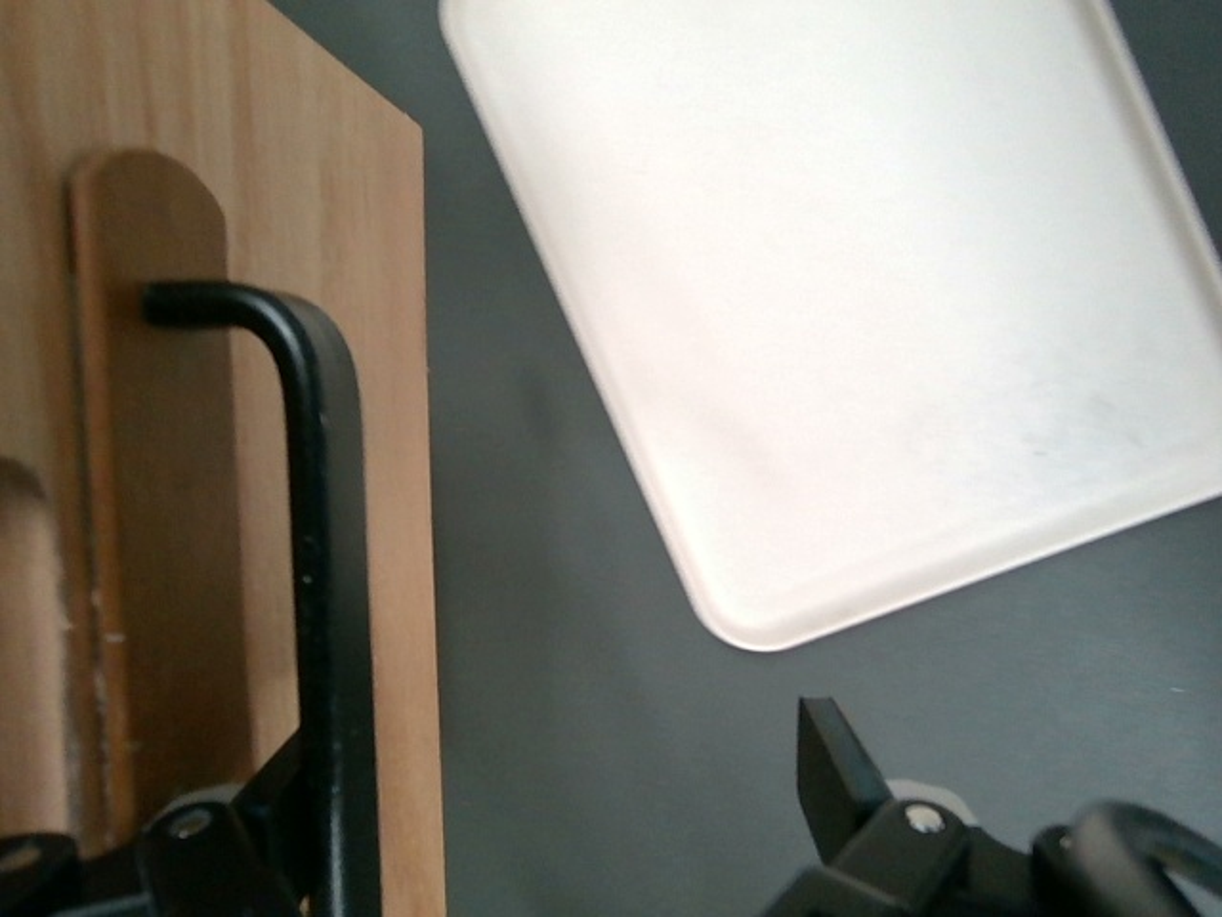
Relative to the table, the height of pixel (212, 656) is 26.2 cm.
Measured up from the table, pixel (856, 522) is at 0.0 cm.
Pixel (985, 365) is 0.0 cm above the table.
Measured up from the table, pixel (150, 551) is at 27.3 cm.
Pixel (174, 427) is 26.4 cm above the table.
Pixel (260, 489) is 24.2 cm above the table.
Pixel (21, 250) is 28.4 cm above the table.
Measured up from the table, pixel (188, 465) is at 26.2 cm.
